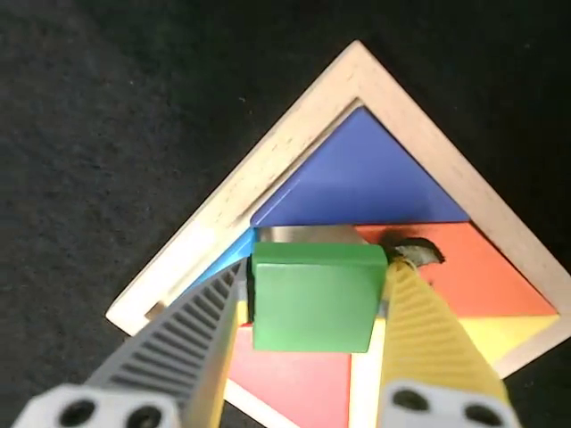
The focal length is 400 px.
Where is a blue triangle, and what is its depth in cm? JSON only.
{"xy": [359, 178], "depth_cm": 11.4}
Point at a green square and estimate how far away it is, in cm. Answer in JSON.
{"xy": [318, 290], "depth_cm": 11.0}
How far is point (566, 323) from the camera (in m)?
0.13
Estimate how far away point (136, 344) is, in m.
0.09
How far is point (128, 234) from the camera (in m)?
0.13
